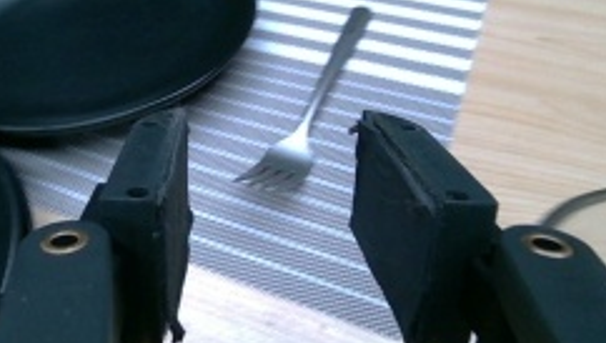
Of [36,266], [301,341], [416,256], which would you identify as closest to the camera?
[36,266]

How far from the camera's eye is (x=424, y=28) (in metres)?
0.347

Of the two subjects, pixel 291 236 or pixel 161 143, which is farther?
pixel 291 236

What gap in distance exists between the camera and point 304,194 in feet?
0.829

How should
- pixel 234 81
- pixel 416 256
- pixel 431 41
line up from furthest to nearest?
pixel 431 41 > pixel 234 81 > pixel 416 256

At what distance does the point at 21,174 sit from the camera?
25.3 cm

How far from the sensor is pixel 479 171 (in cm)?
26.7

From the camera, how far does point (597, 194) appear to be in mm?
261

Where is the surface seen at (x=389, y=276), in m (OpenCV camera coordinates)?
(0.014, 0.017, 0.093)

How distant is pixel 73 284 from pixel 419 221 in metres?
0.048

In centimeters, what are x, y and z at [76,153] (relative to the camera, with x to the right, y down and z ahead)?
(-11.5, -0.9, 26.4)

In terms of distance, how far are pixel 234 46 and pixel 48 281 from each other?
9.42 inches

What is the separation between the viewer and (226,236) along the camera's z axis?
0.772 ft

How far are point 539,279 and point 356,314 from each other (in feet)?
0.500

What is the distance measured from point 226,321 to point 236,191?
0.210 ft

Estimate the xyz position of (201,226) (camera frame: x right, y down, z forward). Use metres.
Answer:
(-0.045, 0.024, 0.238)

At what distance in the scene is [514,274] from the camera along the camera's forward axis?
7.0 centimetres

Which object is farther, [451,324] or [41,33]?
[41,33]

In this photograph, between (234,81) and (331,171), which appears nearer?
(331,171)

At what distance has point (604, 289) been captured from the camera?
0.221ft

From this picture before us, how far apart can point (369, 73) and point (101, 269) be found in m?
0.267

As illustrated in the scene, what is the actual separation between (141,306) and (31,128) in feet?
0.635

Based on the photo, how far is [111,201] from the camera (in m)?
0.071
